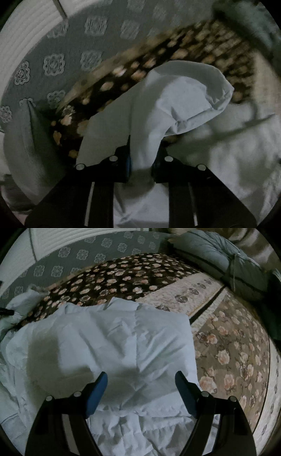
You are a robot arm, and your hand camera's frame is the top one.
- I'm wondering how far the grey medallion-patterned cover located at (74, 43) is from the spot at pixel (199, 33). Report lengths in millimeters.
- ~582 millimetres.
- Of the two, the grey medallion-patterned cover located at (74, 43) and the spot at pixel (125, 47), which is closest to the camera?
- The grey medallion-patterned cover located at (74, 43).
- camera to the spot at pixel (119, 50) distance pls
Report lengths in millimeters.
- ~363 millimetres.
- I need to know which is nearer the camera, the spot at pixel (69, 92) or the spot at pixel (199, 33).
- The spot at pixel (69, 92).
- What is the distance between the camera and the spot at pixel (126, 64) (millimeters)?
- ~323 millimetres.
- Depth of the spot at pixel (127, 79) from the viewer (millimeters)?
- ~297 millimetres.
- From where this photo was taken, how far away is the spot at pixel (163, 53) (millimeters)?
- ~341 millimetres.
